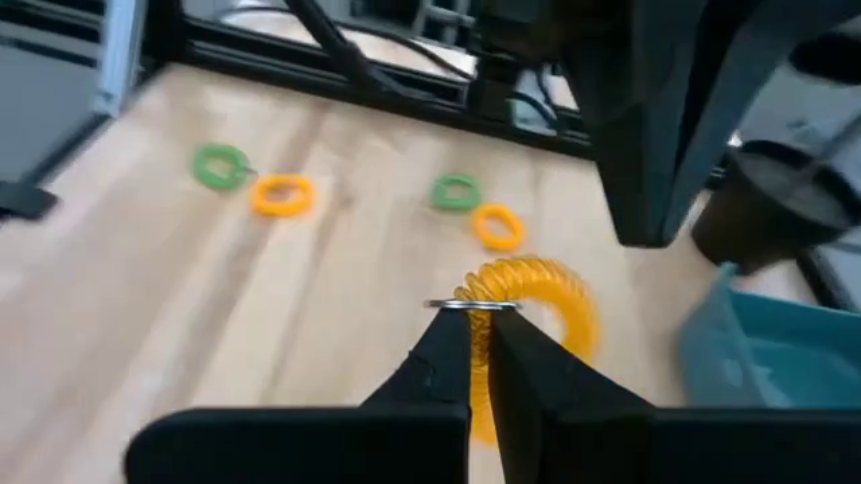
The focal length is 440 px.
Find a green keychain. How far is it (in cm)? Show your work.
Pixel: (447, 202)
Endpoints: (432, 192), (479, 192)
Size in the image = 479 − 432 = 47 px
Real size ≈ 4.9 cm
Depth = focal length × real size ÷ size in the image = 440 × 4.9 ÷ 47 = 45.9 cm
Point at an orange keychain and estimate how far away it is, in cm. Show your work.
Pixel: (297, 183)
Endpoints: (250, 195), (314, 195)
Size in the image = 314 − 250 = 64 px
Real size ≈ 5.4 cm
Depth = focal length × real size ÷ size in the image = 440 × 5.4 ÷ 64 = 37.1 cm
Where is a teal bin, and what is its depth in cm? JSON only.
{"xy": [770, 350], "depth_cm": 38.0}
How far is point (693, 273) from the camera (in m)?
0.429
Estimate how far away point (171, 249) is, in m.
0.335
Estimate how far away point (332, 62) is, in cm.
50.7
